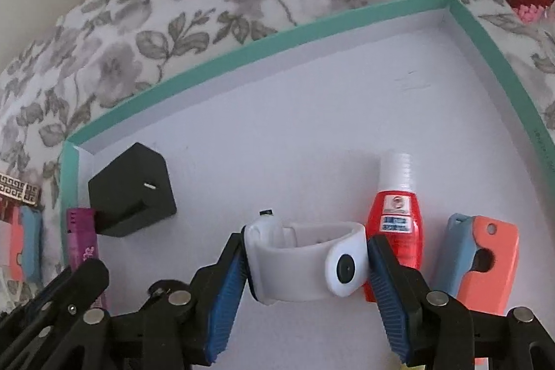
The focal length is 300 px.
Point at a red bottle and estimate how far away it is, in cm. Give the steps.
Position in the image: (396, 217)
Edge pixels: (370, 210), (419, 210)
Apparent size = 419 - 370 = 49 px
Physical size: about 2.3 cm
Distance = focal length * physical size / apparent size = 300 * 2.3 / 49 = 14.1 cm
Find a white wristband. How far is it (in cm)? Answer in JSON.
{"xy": [298, 261], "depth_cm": 8.9}
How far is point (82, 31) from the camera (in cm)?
26.7
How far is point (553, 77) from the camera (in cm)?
15.9
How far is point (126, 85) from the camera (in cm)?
21.7
